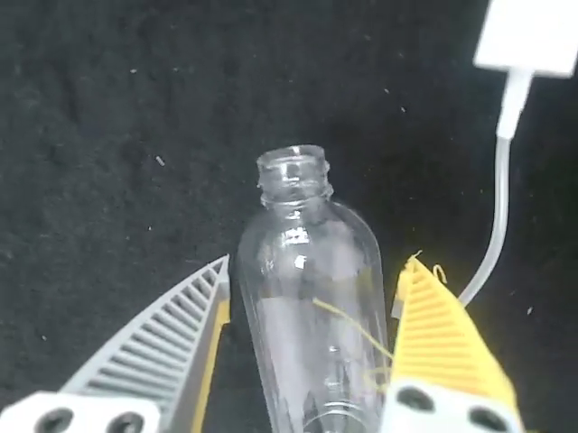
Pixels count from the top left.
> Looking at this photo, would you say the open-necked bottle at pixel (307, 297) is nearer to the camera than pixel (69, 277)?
yes
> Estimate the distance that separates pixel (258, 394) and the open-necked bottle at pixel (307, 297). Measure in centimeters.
They're about 8.5 centimeters apart.
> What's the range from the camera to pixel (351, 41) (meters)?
I'd estimate 0.120 meters.
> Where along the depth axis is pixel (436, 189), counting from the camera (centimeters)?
Around 13.4 centimeters.
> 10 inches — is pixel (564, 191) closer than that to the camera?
yes
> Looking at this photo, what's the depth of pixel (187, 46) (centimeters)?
Its depth is about 12.3 centimeters.
